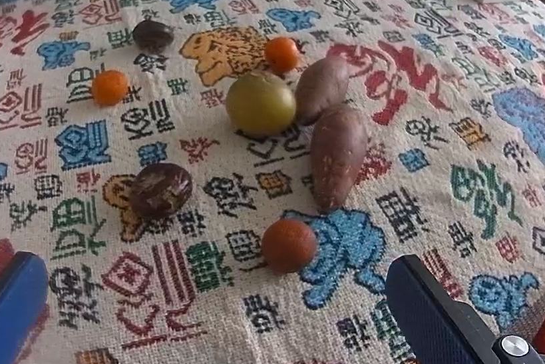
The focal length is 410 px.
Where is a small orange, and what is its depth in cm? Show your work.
Location: (288, 245)
Endpoints: (262, 255), (315, 235)
Size in the image = sqrt((315 - 262)^2 + (255 - 235)^2) = 57 px
Actual size ≈ 3.3 cm
Distance from the camera = focal length * actual size / size in the image = 410 * 3.3 / 57 = 23.7 cm
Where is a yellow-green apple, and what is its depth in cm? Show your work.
Location: (261, 104)
Endpoints: (227, 114), (294, 95)
Size in the image = sqrt((294 - 227)^2 + (114 - 95)^2) = 70 px
Actual size ≈ 5.1 cm
Distance from the camera = focal length * actual size / size in the image = 410 * 5.1 / 70 = 29.9 cm
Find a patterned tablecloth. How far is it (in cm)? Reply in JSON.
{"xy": [351, 338], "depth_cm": 20.6}
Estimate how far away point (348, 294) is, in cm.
22.6
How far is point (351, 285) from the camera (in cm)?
23.0
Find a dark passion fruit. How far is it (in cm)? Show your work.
Location: (160, 189)
Endpoints: (135, 215), (183, 167)
Size in the image = sqrt((183 - 135)^2 + (215 - 167)^2) = 68 px
Actual size ≈ 4.4 cm
Distance from the camera = focal length * actual size / size in the image = 410 * 4.4 / 68 = 26.5 cm
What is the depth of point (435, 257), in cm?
23.7
